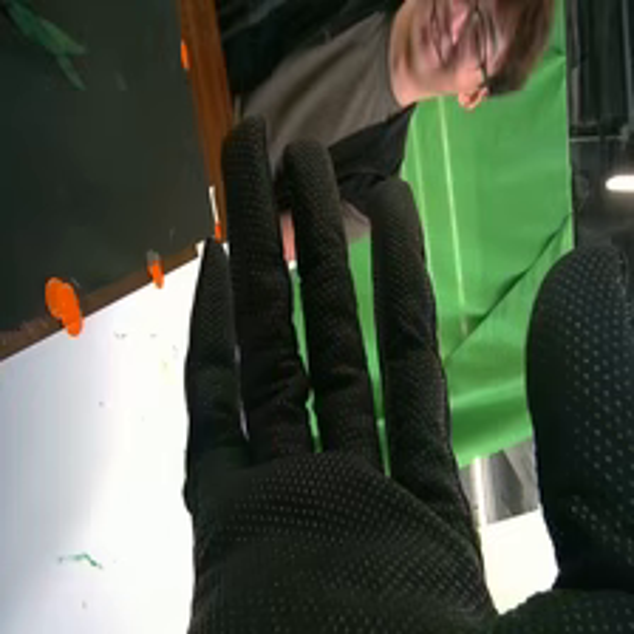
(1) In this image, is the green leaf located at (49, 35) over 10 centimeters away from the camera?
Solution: yep
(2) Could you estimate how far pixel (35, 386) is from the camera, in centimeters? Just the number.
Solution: 15.9
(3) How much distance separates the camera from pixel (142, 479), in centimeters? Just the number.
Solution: 21.8
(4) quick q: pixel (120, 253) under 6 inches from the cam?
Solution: nope
